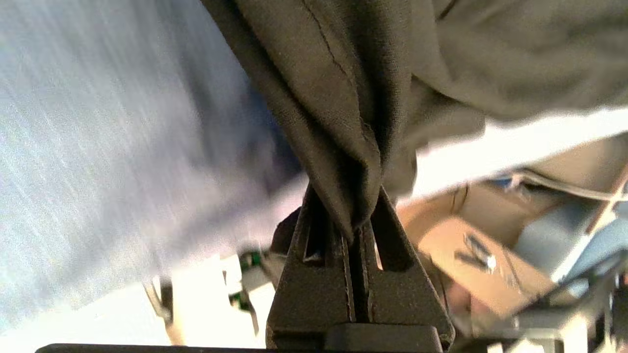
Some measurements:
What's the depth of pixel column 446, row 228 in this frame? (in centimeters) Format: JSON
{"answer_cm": 134.3}

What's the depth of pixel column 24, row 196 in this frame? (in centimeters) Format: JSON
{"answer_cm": 10.4}

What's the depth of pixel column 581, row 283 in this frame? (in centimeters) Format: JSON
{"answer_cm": 44.0}

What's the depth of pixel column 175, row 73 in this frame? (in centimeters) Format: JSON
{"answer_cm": 10.7}

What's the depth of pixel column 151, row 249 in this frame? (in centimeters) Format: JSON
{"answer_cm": 14.3}

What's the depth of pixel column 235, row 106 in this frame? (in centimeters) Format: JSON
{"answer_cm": 12.3}

